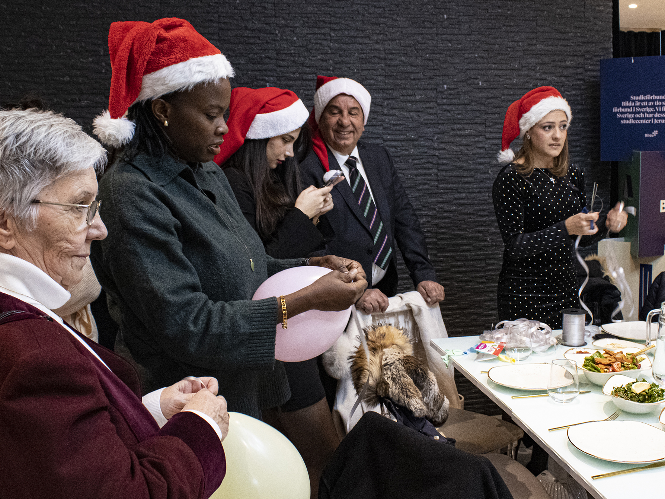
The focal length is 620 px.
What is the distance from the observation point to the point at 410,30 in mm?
3577

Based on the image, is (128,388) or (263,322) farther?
(263,322)

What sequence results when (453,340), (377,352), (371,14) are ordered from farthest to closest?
(371,14) > (453,340) > (377,352)

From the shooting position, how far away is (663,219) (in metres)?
3.18

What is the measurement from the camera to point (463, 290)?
3.83m

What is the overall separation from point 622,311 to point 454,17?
1.91 m

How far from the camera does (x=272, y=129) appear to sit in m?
2.30

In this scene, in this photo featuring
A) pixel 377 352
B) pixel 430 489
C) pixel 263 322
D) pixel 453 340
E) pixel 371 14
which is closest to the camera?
pixel 430 489

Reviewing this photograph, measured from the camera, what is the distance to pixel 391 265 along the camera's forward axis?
2864mm

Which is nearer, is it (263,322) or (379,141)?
(263,322)

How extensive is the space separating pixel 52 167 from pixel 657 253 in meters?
3.15

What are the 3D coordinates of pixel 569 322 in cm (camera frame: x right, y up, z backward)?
(88, -27, -226)

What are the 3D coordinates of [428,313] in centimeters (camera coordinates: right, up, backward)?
(41, -27, -261)

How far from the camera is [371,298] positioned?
8.16ft

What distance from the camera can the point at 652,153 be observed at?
322 cm

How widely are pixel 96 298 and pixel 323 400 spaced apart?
88cm

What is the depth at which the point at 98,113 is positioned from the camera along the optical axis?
340cm

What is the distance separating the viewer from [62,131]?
879 mm

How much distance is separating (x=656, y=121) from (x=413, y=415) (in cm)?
247

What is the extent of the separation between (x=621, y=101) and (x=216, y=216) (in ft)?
9.34

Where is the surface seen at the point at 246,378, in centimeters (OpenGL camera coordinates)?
(-22, -33, -160)

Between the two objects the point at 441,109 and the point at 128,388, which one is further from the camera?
the point at 441,109

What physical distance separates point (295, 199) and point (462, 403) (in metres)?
1.12
